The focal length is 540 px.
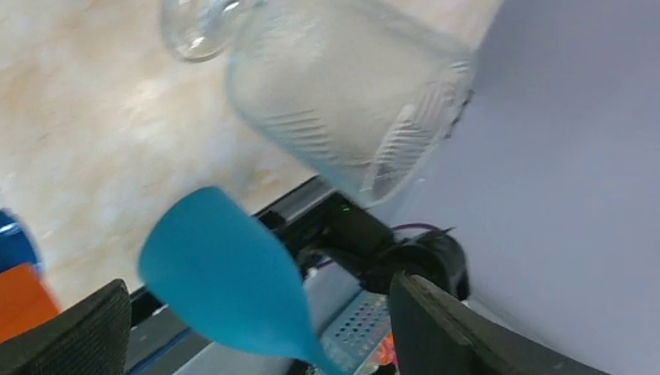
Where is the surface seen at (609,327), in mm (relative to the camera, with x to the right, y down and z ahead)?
(388, 197, 783)

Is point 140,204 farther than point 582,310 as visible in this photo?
No

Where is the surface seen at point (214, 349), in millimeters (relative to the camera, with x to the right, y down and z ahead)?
(-117, 163, 520)

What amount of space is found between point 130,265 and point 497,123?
0.583 meters

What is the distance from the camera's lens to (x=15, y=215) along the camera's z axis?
0.214 m

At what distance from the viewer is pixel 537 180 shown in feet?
2.498

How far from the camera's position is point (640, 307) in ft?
2.451

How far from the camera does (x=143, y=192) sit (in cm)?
28.2

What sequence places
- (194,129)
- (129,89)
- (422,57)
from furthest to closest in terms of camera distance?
(194,129) → (129,89) → (422,57)

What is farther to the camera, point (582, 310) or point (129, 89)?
point (582, 310)

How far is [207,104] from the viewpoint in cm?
28.3

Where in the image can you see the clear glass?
(346, 82)

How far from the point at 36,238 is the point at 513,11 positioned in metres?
0.619

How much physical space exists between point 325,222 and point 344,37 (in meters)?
0.351

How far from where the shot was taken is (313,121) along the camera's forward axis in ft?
0.621

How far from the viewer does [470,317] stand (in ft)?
0.368

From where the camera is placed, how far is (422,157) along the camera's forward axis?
231 mm

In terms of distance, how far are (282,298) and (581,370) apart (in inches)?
9.23
